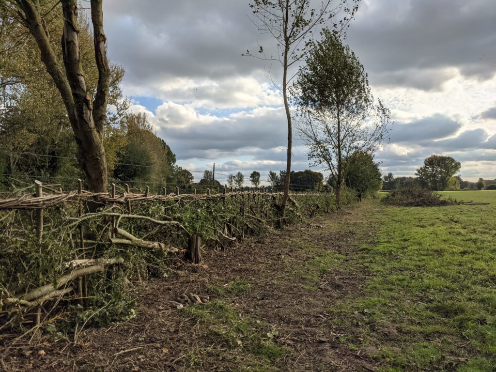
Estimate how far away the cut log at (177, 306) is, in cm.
390.4
